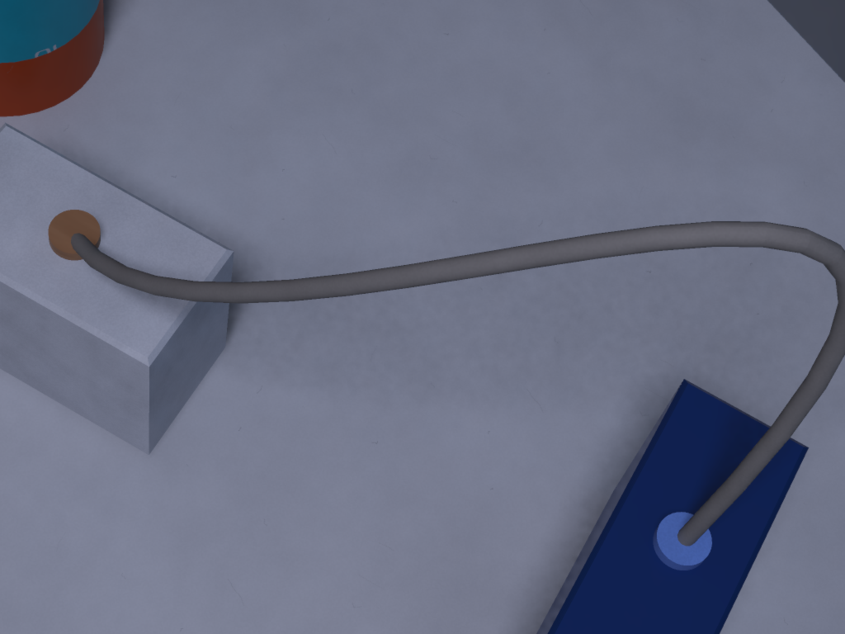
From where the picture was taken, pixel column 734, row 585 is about 23.0 inches away.
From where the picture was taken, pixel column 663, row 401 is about 29.2 inches away.
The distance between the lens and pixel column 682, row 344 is 29.8 inches.
